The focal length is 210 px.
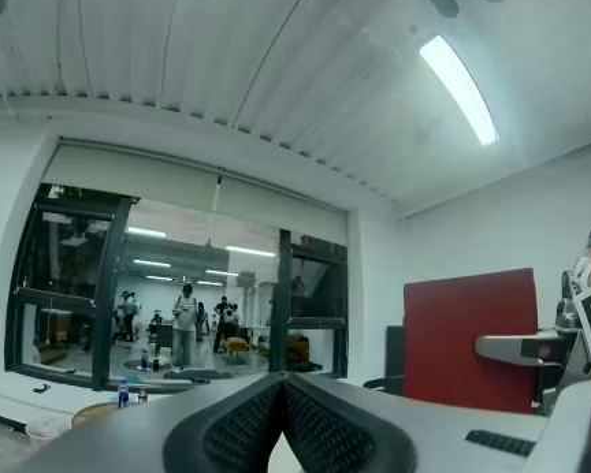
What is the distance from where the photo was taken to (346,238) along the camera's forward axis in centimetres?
300.2

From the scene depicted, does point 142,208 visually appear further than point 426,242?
No

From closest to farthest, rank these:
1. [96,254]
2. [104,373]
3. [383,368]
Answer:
1. [104,373]
2. [96,254]
3. [383,368]

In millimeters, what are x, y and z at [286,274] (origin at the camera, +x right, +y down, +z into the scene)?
(-103, 438, 2392)

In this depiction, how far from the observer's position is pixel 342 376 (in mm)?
2347

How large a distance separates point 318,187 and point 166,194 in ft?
5.798

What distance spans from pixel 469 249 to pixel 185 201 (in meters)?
3.724

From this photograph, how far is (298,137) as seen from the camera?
234.4 cm

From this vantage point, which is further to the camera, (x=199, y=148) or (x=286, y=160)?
(x=286, y=160)

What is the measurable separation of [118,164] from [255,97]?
1.520m

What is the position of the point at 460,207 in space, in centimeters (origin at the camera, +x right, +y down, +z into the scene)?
(254.0, -53.6, 282.5)

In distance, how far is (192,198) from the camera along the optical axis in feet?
6.613

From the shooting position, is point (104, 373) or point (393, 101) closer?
point (104, 373)

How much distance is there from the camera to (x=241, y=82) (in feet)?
5.553

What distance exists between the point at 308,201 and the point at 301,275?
3.254 feet

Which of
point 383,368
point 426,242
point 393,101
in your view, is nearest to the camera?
point 393,101

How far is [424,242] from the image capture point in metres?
3.146

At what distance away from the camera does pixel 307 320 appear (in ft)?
7.636

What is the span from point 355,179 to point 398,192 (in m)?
0.814

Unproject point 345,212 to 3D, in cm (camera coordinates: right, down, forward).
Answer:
(74.5, -36.7, 311.8)

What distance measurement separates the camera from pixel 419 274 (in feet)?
10.068

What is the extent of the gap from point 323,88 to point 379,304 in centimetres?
262.0

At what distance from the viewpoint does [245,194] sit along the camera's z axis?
235.6 centimetres
